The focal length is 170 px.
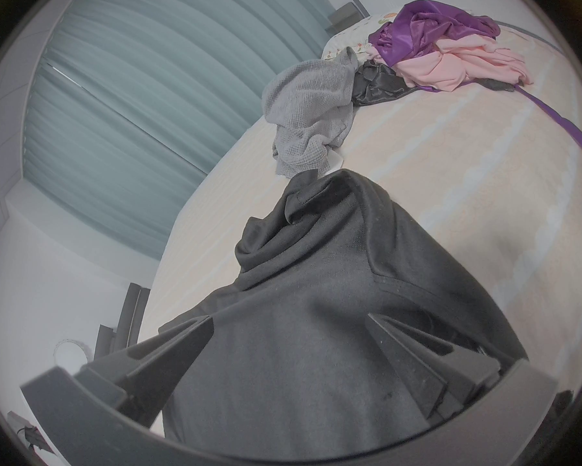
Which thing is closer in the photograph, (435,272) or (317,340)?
(435,272)

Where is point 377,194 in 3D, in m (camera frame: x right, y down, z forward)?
(0.065, -0.028, 0.116)

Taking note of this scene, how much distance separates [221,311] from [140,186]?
1.82 metres

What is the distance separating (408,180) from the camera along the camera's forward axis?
0.14 meters

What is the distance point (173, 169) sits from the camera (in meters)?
1.25

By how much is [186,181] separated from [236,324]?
1.60 metres

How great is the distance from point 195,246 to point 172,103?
1256 mm

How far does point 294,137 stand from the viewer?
192mm

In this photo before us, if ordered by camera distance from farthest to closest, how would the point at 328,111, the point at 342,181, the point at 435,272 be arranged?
1. the point at 328,111
2. the point at 342,181
3. the point at 435,272

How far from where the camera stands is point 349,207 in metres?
0.15

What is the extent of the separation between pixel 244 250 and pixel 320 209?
9.9cm

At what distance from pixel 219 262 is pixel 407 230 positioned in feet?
0.98

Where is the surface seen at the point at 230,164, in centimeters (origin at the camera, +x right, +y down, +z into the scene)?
(-26.5, -30.1, 68.2)

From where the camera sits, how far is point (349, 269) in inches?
5.19

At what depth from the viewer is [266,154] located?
42.0cm

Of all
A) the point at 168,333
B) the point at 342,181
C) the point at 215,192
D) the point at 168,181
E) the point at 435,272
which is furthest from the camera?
the point at 168,181

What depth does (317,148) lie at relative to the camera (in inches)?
7.00

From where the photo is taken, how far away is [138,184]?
4.039ft

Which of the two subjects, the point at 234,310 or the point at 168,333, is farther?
the point at 234,310

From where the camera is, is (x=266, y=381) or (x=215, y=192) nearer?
(x=266, y=381)

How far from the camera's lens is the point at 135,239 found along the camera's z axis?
1664mm

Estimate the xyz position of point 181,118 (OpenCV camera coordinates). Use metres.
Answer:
(-0.834, -0.885, 0.992)

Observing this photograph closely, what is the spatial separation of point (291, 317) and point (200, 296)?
0.754 feet
